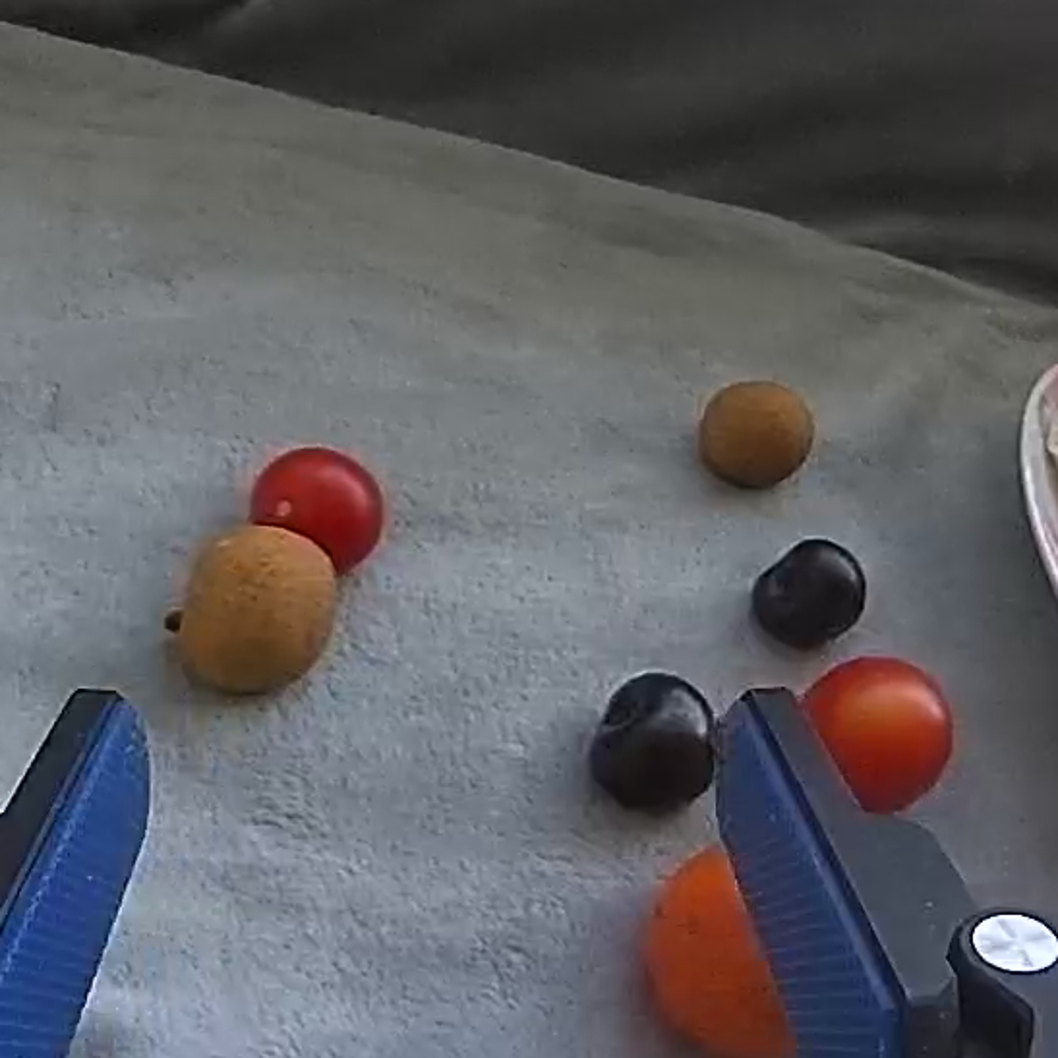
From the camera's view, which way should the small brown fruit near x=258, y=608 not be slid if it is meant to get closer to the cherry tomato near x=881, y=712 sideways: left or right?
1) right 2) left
2) left
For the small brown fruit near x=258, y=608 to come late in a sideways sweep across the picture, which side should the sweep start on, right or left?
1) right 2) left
1) right
